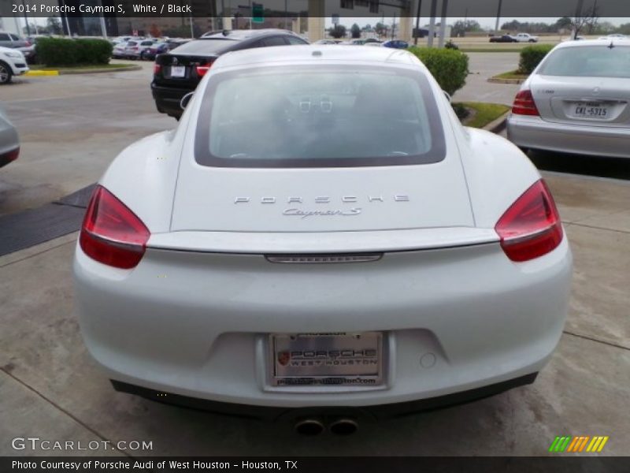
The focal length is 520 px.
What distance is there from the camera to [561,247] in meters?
1.98

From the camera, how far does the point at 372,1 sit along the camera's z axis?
57.7 m

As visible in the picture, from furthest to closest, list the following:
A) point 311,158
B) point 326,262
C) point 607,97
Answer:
point 607,97
point 311,158
point 326,262

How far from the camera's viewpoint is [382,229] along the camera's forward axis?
1717mm

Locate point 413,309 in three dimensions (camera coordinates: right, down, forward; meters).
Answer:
(0.31, 0.23, 1.64)

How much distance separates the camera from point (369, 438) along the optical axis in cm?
219

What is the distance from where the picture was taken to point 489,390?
183 centimetres

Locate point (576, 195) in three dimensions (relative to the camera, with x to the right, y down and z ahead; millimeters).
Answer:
(2665, -421, 5309)

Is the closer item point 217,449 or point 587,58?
point 217,449

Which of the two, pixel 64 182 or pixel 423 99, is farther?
pixel 64 182

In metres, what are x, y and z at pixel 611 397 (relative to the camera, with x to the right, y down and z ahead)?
(1.36, 0.74, 2.39)

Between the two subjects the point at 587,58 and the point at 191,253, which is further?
the point at 587,58

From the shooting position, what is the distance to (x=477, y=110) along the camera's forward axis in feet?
32.6

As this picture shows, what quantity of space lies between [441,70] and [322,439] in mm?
8538

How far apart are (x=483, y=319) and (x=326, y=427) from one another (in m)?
0.65

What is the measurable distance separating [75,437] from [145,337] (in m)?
0.81

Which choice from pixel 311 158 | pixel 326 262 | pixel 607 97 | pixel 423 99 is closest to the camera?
pixel 326 262

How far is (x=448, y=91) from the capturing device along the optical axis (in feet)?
33.0

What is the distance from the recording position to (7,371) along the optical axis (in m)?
2.60

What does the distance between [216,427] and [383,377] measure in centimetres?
91

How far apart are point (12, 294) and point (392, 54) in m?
2.78

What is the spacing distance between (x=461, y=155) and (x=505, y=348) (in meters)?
0.76

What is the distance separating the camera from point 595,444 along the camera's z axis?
2.14 metres
